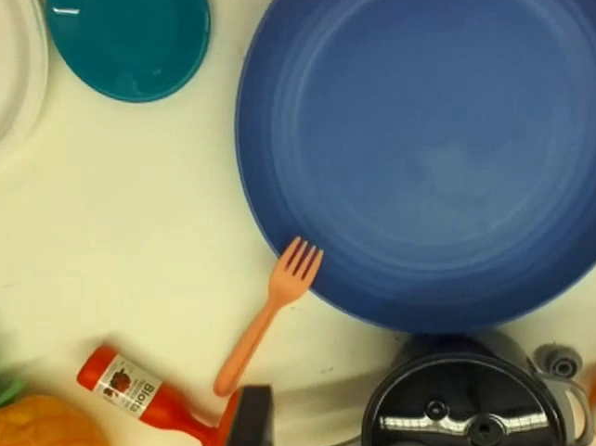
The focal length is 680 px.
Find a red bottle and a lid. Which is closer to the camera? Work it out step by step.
Red bottle: pixel (114, 375), depth ≈ 48.2 cm
Lid: pixel (460, 403), depth ≈ 41.6 cm
Depths: 41.6 < 48.2
Closer to the camera: lid
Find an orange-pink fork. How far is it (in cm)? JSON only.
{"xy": [300, 262], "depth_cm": 44.0}
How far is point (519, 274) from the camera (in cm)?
46.3
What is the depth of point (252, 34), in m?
0.423
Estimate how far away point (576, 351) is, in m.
0.481
